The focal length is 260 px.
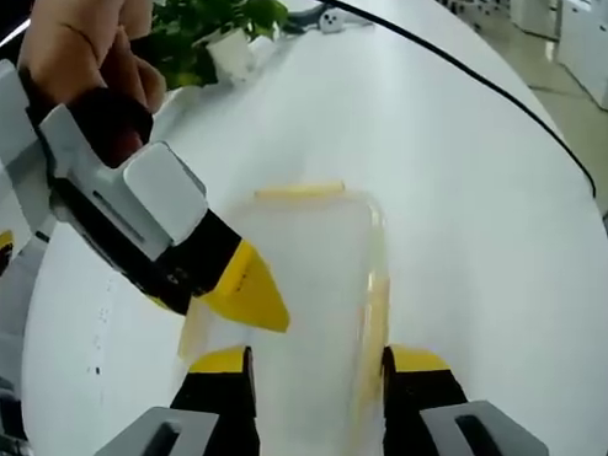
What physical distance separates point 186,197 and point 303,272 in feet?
0.50

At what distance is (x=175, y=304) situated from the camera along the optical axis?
14.7 centimetres

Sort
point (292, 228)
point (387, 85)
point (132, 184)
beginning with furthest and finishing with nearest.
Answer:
point (387, 85), point (292, 228), point (132, 184)

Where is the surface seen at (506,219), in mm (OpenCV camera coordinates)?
(174, -8, 176)

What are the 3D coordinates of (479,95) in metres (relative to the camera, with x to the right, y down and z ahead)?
(0.230, -0.177, 0.255)

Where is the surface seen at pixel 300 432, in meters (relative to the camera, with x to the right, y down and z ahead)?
(-0.004, 0.152, 0.151)

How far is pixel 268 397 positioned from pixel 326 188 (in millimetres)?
195

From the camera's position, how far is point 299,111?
0.34 m

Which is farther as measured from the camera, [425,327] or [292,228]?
[292,228]

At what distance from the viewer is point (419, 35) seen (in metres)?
0.38

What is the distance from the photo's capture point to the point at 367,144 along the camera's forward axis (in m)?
0.27

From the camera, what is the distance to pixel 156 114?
56.9cm

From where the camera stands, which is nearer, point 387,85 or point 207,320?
point 207,320

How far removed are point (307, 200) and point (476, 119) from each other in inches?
8.75

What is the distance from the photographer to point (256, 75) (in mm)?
460

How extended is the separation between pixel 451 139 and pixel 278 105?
25.1 cm

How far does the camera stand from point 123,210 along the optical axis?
0.223 feet

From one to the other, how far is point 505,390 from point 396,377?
13.7cm

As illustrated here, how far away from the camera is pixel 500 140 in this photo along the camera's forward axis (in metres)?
0.21

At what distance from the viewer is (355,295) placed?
193 mm

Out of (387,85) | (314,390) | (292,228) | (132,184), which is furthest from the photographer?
(387,85)

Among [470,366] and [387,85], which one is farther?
[387,85]

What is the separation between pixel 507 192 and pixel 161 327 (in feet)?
1.22
